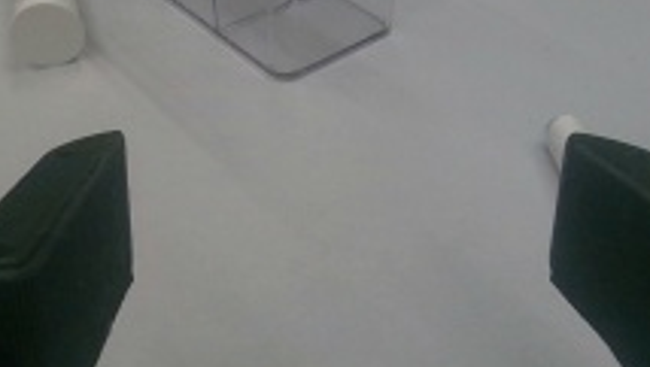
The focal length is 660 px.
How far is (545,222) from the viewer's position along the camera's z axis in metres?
0.200

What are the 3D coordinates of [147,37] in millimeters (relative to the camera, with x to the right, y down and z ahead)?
(-72, -59, 260)

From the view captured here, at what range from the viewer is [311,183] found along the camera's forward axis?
0.207 metres

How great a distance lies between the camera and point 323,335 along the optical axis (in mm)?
170

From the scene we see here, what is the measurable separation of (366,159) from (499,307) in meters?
0.063

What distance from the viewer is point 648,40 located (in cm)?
27.1

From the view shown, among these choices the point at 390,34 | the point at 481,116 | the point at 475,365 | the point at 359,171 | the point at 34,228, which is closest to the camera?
the point at 34,228

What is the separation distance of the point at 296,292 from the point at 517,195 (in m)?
0.077

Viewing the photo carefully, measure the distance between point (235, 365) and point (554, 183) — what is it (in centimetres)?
11.4

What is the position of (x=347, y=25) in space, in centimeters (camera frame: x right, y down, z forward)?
(0.8, -6.0, 25.0)

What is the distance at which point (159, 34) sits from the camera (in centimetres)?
26.1

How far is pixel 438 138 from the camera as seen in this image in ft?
0.734

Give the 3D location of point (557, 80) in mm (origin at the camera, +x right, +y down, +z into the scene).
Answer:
(85, -39, 249)

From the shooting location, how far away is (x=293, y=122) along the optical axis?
0.226 m

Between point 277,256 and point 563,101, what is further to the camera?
point 563,101

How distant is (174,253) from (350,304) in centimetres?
5.1

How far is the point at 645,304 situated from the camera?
0.083 m

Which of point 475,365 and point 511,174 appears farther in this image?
point 511,174

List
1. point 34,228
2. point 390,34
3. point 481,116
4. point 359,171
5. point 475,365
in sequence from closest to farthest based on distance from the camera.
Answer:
point 34,228 → point 475,365 → point 359,171 → point 481,116 → point 390,34

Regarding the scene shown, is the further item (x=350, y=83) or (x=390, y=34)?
(x=390, y=34)

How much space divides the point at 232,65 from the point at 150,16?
51mm

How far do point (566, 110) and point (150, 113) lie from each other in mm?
146

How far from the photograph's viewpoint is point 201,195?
200 mm
